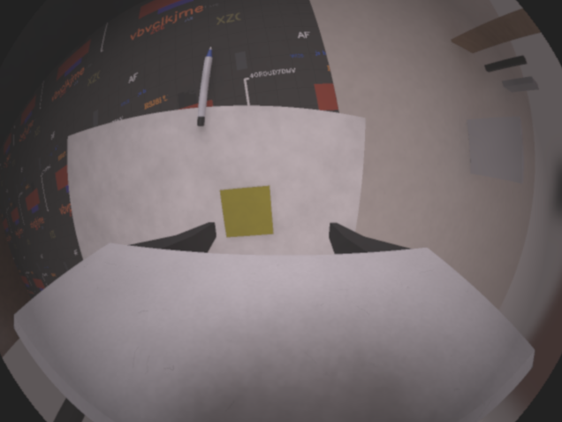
> At what distance from the camera does the point at 407,51 appear?
A: 21 inches
B: 33 inches
C: 14 inches
B
> Check whether the distance from the camera to the point at 378,224 is below 30 inches.
A: Yes
B: No
B
> The tile @ 246,211 closer than 7.7 inches to the lens?
A: Yes
B: No
B
> Let me know the depth of the pen @ 204,89.
A: 14 inches
B: 3 inches
C: 5 inches
D: 8 inches
D
> For the point at 204,218 and the point at 375,213, whose distance to the camera is larger?
A: the point at 204,218
B: the point at 375,213
B
> The point at 186,12 is how far from the camera?
A: 7 inches
B: 5 inches
A
> please estimate depth for the point at 212,64
A: 8 inches
B: 4 inches
A
